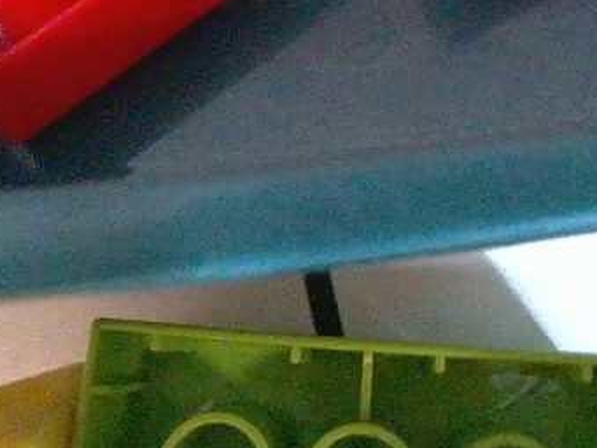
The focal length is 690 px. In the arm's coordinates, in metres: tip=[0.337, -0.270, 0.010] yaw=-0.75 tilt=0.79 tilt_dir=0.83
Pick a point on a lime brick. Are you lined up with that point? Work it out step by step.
Lime brick: at (361, 422)
Spot straight below the gripper: (359, 395)
Offset right in the picture ≈ 0.001 m
Offset up in the picture ≈ -0.002 m
Picture right, in the arm's axes = (cos(yaw), sin(yaw)) = (cos(-0.75), sin(-0.75)) = (0.732, -0.682)
Picture up, in the arm's axes = (-sin(yaw), cos(yaw)) = (0.682, 0.732)
Move = offset right × picture right + offset up × picture up = 0.001 × (0.732, -0.682) + (-0.002) × (0.682, 0.732) = (-0.001, -0.002) m
Goal = tip + move = (0.337, -0.270) + (-0.001, -0.002) = (0.336, -0.272) m
Distance to move = √((-0.001)² + (-0.002)²) = 0.002 m
Lined up (within 0.02 m)? 0.002 < 0.02, so yes
